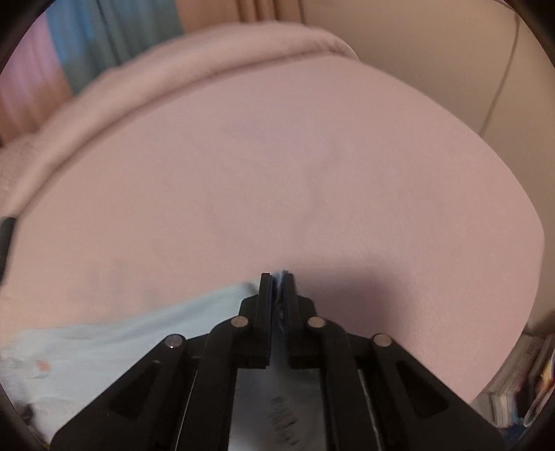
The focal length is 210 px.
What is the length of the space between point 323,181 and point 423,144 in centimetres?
15.6

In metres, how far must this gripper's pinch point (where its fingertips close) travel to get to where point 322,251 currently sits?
0.043

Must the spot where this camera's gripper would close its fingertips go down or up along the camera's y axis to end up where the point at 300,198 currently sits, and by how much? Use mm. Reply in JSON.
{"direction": "up", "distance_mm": 61}

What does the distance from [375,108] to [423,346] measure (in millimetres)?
296

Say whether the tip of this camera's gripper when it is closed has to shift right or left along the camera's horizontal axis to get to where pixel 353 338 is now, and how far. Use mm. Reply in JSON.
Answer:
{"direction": "right", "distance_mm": 28}

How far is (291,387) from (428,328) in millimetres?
105

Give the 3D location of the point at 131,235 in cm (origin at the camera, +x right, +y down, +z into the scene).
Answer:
(-15.4, 0.8, 18.2)

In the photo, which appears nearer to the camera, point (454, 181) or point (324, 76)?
point (454, 181)

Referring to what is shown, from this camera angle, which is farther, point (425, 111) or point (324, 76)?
point (324, 76)

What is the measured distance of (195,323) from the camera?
0.131 m

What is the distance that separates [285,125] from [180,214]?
0.160m

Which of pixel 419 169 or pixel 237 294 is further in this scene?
pixel 419 169

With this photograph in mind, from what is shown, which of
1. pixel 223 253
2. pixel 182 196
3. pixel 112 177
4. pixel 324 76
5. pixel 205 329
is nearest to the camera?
pixel 205 329

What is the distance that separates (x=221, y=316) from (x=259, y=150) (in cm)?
17.0

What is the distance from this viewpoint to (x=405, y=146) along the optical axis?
0.674ft

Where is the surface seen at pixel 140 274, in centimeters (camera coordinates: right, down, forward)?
(-12.5, 4.2, 15.8)

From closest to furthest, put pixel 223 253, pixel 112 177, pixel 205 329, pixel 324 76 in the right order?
pixel 205 329, pixel 223 253, pixel 112 177, pixel 324 76

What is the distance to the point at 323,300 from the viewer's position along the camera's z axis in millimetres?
136

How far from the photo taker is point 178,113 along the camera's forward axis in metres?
0.305

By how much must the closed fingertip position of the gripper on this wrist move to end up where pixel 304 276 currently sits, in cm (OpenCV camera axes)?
(1.6, -0.2, 1.7)

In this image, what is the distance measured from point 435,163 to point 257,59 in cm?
39.7

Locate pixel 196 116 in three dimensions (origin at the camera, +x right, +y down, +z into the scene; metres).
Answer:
(-0.132, -0.176, 0.287)

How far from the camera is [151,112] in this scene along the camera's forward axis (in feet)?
1.119

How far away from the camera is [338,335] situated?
0.068 metres

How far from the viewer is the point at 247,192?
191mm

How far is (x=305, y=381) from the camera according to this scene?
0.323 ft

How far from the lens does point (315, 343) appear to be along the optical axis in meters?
0.070
